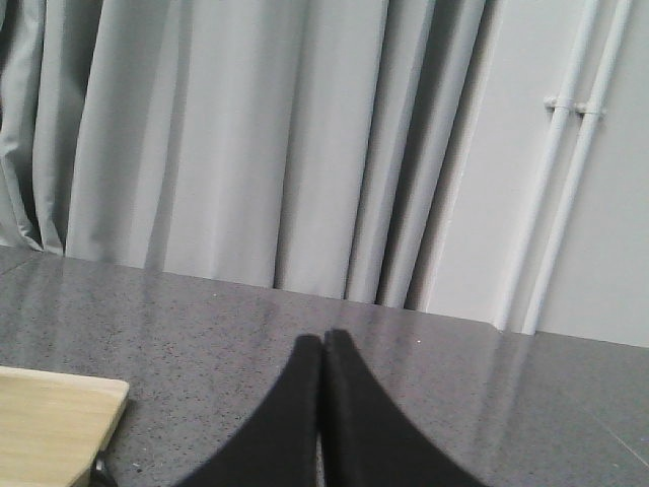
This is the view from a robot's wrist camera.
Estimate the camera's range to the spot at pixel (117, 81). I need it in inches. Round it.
~26 in
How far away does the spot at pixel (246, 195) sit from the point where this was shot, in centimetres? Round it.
~72 cm
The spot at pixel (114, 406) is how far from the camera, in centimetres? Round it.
~36 cm
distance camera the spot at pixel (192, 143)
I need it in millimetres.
~716 mm
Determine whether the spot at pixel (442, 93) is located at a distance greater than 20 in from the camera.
yes
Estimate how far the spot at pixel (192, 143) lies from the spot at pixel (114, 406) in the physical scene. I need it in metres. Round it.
~0.44 m
